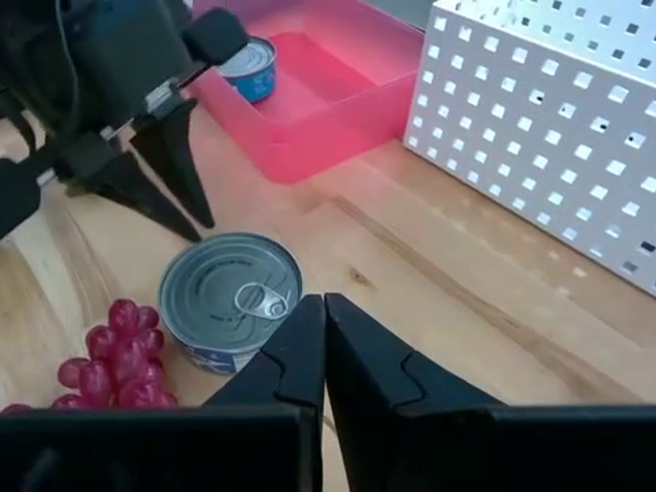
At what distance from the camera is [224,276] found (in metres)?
0.267

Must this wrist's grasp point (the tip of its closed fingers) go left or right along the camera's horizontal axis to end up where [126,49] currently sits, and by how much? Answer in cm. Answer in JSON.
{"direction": "left", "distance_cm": 7.9}

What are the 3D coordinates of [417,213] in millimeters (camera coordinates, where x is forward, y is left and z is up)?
(350, -68, 25)

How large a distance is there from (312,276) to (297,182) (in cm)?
9.6

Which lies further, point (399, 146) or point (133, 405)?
point (399, 146)

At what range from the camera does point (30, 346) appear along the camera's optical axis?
0.859 ft

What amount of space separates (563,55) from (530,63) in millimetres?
19

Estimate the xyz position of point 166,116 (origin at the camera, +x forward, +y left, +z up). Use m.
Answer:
(0.233, 0.087, 0.070)

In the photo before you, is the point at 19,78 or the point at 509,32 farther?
the point at 509,32

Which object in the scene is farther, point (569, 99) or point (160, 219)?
point (569, 99)

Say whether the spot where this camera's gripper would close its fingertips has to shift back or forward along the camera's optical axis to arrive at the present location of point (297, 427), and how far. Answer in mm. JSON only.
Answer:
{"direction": "back", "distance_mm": 75}

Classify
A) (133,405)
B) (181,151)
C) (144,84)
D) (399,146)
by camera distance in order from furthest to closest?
(399,146), (181,151), (133,405), (144,84)

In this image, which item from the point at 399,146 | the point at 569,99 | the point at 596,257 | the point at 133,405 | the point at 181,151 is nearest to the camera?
the point at 133,405

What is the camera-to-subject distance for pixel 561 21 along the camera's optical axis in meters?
0.386

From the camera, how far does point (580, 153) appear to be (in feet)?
0.954

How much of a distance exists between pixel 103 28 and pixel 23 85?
6.6 centimetres

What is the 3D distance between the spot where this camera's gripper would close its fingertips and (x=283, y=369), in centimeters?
4.2

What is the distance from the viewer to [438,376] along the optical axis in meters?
0.069

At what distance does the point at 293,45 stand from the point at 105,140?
363 mm

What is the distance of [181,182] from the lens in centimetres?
25.5

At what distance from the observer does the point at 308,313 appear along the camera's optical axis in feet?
0.303

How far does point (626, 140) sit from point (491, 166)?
0.292 ft

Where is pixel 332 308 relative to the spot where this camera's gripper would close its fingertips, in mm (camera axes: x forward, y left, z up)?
(-14, 0, 4)

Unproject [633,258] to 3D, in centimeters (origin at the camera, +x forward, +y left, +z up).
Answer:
(30.3, -19.6, -0.8)

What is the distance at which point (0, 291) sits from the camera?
0.938 ft

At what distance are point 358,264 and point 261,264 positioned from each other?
0.251 ft

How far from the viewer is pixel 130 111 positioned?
17.4 cm
